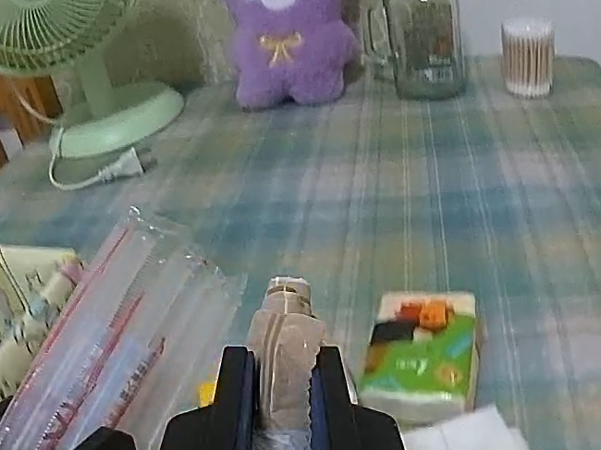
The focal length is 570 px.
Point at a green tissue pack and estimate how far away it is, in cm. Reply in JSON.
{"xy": [422, 354], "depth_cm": 26.6}
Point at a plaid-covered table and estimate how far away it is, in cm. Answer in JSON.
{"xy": [560, 234], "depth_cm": 35.3}
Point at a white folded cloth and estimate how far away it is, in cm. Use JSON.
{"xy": [477, 446], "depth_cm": 22.0}
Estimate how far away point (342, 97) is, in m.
0.607
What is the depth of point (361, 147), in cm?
50.6
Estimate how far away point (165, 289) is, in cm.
14.4
